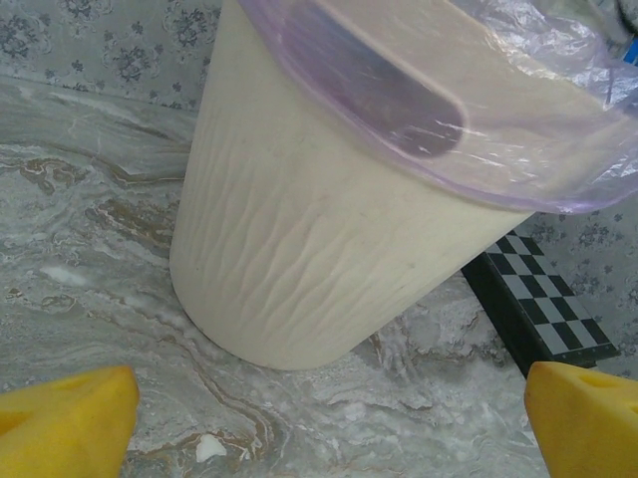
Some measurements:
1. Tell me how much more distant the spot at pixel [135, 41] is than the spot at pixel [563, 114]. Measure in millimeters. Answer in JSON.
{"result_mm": 320}
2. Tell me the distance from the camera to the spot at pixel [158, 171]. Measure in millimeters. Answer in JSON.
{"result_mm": 434}
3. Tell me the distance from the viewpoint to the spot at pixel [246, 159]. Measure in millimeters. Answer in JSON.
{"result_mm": 209}
